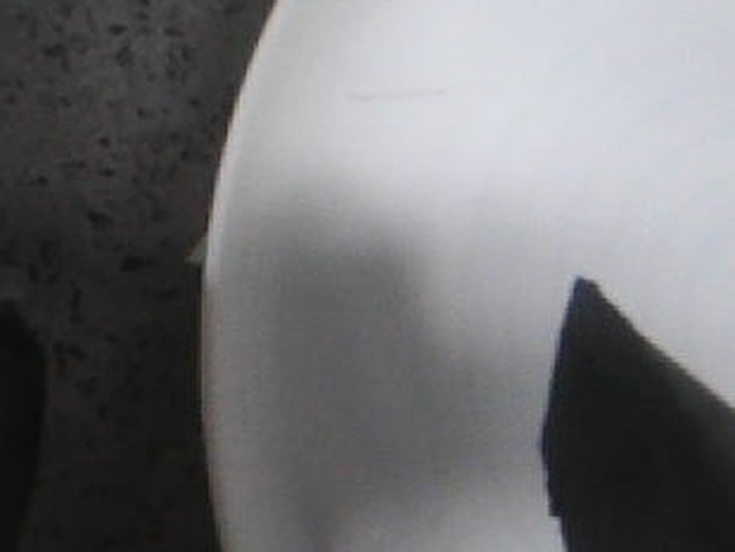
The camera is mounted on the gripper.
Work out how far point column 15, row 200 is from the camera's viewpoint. approximately 14.6 cm
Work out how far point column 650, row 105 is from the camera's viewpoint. approximately 17.7 cm
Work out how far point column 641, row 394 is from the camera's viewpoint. approximately 10.2 cm
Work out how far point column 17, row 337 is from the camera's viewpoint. approximately 12.2 cm
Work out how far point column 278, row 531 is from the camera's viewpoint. approximately 14.9 cm
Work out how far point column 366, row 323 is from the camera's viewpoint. approximately 16.2 cm
